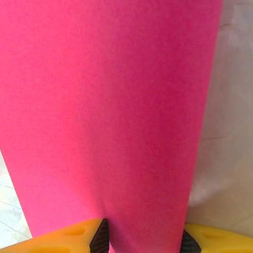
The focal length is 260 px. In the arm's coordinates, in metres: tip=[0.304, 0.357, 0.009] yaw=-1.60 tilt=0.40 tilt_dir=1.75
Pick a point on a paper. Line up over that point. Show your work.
Paper: at (101, 97)
Where the gripper would land: (147, 232)
Gap right in the picture: about -0.012 m
Gap up in the picture: about 0.053 m
Picture right, in the arm's axes = (cos(yaw), sin(yaw)) = (cos(-1.60), sin(-1.60)) = (-0.029, -1.000)
Picture up, in the arm's axes = (-sin(yaw), cos(yaw)) = (1.000, -0.029)
Move = gap right * picture right + gap up * picture up = -0.012 * (-0.029, -1.000) + 0.053 * (1.000, -0.029) = (0.053, 0.010) m
New position = tip + move = (0.304, 0.357) + (0.053, 0.010) = (0.357, 0.367) m
Distance to move = sqrt(0.053^2 + 0.010^2) = 0.054 m
Lined up before moving (within 0.02 m)? 0.054 >= 0.02, so no
